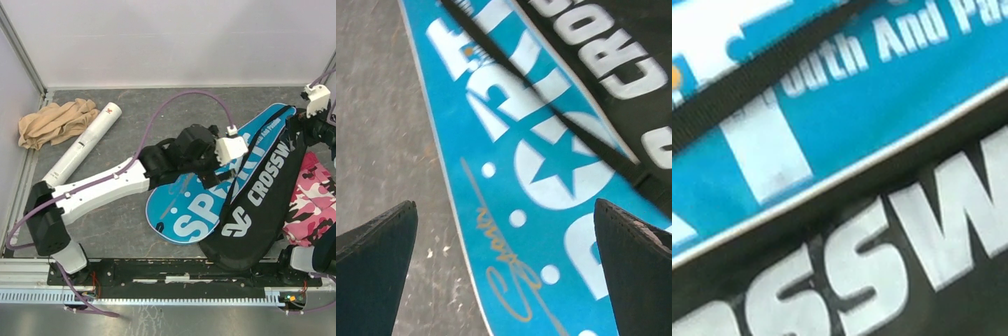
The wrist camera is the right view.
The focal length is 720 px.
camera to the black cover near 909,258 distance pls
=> 32.5 centimeters.
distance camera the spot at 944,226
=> 32.6 centimeters.
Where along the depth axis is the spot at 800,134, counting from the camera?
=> 32.2 centimeters.
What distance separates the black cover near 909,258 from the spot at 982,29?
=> 11.0 centimeters.
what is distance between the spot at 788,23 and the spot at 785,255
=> 10.5 centimeters.
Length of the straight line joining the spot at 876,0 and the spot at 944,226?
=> 10.7 centimeters.
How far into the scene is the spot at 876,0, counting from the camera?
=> 32.9 centimeters.
